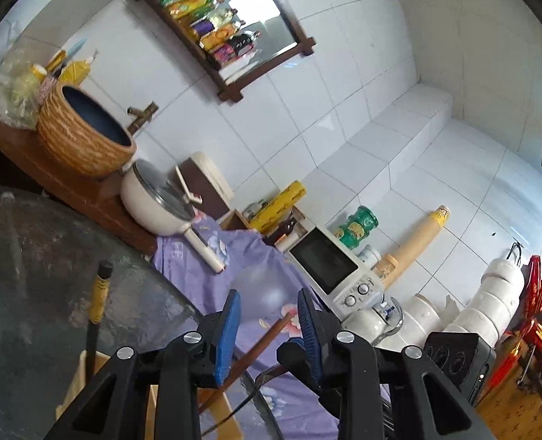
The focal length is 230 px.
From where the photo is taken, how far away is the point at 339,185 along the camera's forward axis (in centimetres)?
130.5

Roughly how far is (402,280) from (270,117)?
3.694ft

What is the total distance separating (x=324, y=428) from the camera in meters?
0.48

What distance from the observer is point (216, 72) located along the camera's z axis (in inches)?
30.11

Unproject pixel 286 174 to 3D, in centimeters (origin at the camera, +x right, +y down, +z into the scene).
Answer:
(9.4, -27.4, 137.4)

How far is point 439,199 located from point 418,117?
0.63m

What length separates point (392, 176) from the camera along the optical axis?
1334mm

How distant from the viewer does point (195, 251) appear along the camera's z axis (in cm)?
71.7

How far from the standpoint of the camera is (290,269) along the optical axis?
1016 millimetres

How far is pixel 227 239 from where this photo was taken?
1079mm

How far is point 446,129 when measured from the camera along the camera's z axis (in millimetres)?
1404

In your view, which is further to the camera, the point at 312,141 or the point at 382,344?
the point at 312,141

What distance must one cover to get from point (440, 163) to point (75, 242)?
1.94 metres

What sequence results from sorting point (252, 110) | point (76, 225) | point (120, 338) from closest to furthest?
point (120, 338) < point (76, 225) < point (252, 110)

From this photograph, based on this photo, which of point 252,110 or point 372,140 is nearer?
point 252,110

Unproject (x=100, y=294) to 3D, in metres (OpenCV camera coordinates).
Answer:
(-0.092, 0.038, 0.093)

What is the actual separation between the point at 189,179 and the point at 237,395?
29.57 inches

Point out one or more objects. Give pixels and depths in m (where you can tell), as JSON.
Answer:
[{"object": "holder", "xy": [80, 380]}, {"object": "microwave", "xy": [327, 264], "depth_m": 0.999}, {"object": "brown chopstick", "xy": [259, 350], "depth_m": 0.200}]
